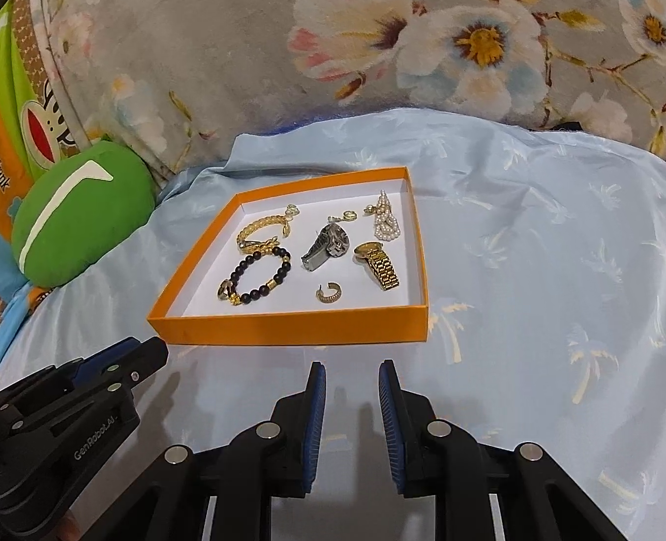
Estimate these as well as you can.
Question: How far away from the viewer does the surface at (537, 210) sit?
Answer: 23.2 cm

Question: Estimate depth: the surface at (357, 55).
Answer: 34.3 cm

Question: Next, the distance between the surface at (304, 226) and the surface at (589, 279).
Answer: 26.7 cm

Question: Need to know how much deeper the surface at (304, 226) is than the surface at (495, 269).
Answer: 10.8 cm

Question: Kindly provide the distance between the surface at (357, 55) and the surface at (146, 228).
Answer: 39.4 cm

